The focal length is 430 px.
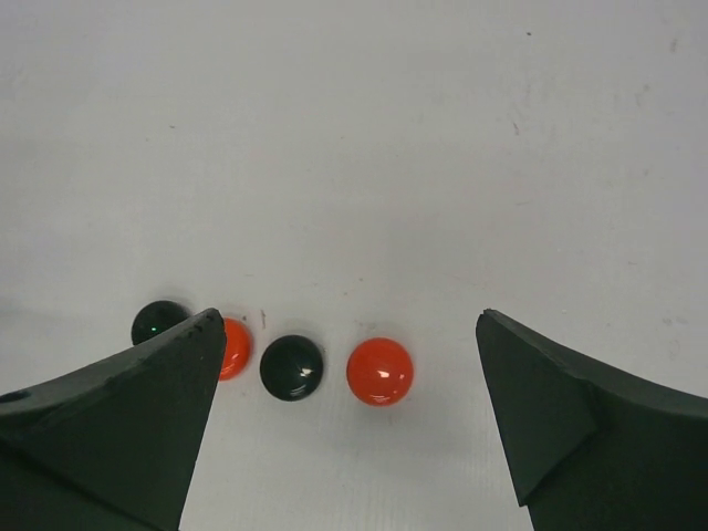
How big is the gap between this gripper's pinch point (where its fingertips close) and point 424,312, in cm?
19.3

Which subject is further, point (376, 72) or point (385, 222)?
point (376, 72)

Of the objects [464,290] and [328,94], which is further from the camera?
[328,94]

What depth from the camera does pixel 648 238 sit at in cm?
32.4

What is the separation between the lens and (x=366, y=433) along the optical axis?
317 mm

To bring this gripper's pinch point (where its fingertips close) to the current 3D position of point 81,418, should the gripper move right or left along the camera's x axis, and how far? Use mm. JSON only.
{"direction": "left", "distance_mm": 44}

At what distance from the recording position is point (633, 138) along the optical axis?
34.8 centimetres

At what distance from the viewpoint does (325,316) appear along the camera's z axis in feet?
1.13

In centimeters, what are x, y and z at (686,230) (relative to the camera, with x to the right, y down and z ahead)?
(25.0, -2.9, 32.2)

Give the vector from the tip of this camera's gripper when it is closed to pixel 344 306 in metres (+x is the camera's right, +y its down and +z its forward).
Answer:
(-0.007, 0.013, 0.196)

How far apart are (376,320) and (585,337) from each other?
154 mm

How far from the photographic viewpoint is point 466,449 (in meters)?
0.30

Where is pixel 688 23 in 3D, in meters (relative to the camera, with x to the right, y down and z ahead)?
(0.287, -0.211, 0.368)

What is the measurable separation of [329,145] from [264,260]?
11.9 centimetres

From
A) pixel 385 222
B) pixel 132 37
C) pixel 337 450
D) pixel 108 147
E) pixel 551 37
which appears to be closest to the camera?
pixel 337 450

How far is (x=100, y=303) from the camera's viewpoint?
378 mm

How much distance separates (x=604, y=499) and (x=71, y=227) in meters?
0.46

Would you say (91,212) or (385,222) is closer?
(385,222)

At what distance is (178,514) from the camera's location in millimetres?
112

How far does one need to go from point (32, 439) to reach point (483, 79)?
409 mm

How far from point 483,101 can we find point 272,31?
0.739 feet

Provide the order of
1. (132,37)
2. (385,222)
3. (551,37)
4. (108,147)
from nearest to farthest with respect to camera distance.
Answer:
(385,222), (551,37), (108,147), (132,37)

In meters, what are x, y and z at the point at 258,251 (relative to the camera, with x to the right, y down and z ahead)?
(-0.083, -0.014, 0.369)

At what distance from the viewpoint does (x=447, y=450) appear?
12.02 inches

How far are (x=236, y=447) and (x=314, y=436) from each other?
0.204ft

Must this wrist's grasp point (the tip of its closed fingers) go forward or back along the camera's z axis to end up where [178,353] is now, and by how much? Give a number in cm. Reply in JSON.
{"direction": "back", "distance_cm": 4.0}

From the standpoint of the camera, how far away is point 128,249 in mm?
389
